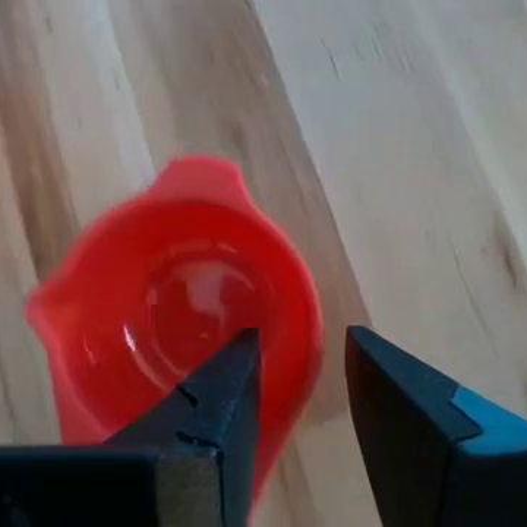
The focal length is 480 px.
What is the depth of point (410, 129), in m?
0.137
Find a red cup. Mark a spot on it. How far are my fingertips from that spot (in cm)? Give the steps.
Where the fingertips would meet: at (311, 347), depth ~ 10.9 cm
Red cup: at (182, 273), depth ~ 12.4 cm
Forward = object depth - fingertip depth = 12.4 - 10.9 = 1.5 cm
Right of the fingertips ~ -3.2 cm
Down from the fingertips ~ -1.7 cm
Total distance = sqrt(forward**2 + right**2 + down**2) = sqrt(1.5**2 + (-3.2)**2 + (-1.7)**2) = 3.9 cm
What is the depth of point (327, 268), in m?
0.134
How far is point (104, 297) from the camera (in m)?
0.115
